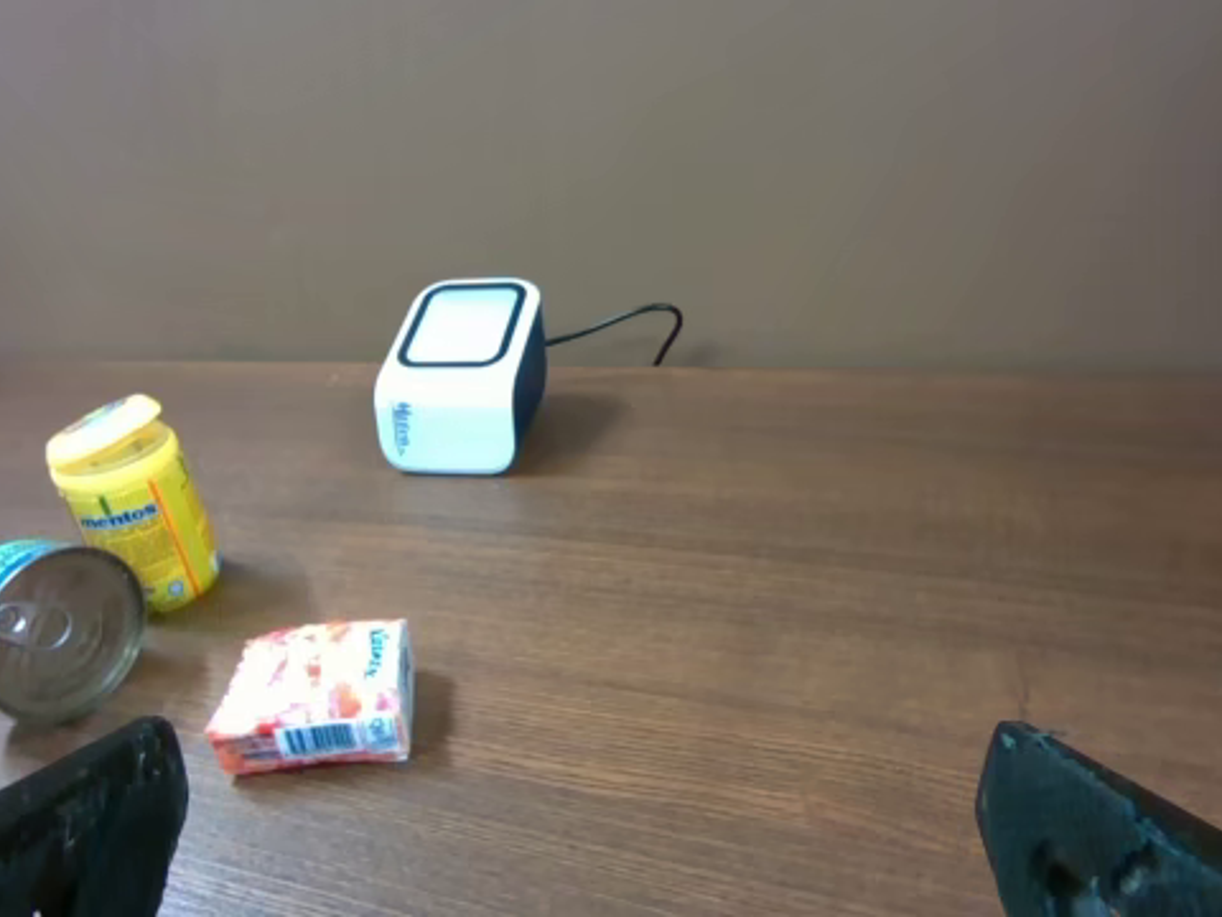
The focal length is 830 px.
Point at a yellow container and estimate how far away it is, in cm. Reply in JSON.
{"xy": [118, 467], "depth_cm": 38.2}
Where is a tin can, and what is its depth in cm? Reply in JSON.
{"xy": [39, 610], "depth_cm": 33.7}
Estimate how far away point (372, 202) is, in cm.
64.8
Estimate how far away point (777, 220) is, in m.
0.575
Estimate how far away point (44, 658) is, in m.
0.340
